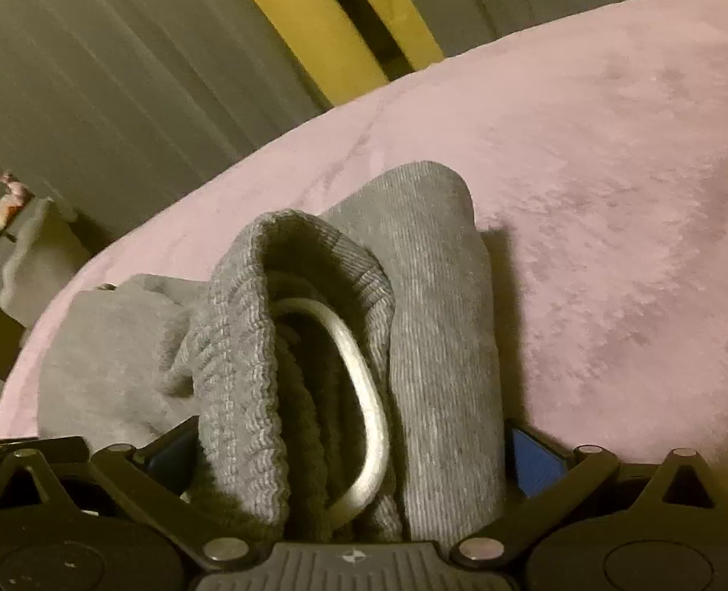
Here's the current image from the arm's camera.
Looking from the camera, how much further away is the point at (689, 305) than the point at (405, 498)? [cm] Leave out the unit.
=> 2.9
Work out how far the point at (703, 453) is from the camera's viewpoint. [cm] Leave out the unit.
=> 10.0
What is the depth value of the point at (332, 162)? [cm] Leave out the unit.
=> 36.4
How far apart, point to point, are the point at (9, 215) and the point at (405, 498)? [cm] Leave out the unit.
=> 239.3
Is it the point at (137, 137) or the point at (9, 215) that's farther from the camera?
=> point at (9, 215)
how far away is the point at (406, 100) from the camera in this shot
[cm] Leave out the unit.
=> 38.4
